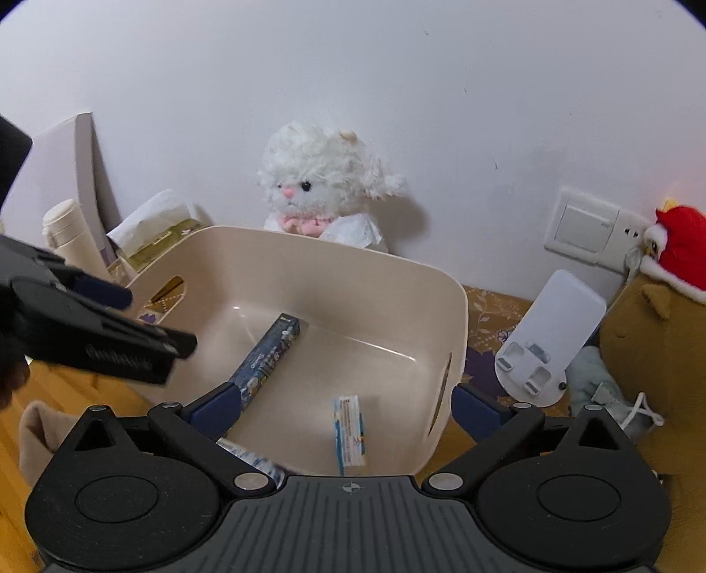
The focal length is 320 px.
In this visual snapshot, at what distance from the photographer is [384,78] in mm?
281

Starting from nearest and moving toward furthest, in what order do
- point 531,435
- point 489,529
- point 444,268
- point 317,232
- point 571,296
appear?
point 489,529, point 531,435, point 571,296, point 317,232, point 444,268

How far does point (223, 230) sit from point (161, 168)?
24.4cm

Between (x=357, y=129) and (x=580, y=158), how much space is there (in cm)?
25.5

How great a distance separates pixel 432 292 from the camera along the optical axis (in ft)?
0.886

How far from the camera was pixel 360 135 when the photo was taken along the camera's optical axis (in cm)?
33.0

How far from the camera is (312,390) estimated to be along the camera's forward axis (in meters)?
0.317

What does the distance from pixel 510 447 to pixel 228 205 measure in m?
0.462

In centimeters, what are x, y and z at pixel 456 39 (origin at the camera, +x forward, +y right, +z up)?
(23.4, 10.5, 26.3)

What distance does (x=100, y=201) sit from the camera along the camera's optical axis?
52.1 cm

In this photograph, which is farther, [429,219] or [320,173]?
[429,219]

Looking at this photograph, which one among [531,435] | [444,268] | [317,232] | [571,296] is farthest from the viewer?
[444,268]

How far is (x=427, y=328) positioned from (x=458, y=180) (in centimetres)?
17.7

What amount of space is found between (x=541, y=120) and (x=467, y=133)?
0.287ft

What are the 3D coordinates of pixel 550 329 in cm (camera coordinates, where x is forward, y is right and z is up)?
(25.8, 18.1, -2.2)

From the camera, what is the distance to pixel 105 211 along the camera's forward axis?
0.541 meters

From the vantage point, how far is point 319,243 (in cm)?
28.1

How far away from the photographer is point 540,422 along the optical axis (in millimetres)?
76

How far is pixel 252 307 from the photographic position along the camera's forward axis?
1.254 ft

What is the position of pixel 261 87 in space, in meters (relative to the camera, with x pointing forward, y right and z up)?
(0.308, -0.101, 0.250)

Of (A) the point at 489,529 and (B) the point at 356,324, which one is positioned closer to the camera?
(A) the point at 489,529

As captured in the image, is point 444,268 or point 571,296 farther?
point 444,268

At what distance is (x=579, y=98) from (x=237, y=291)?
449mm
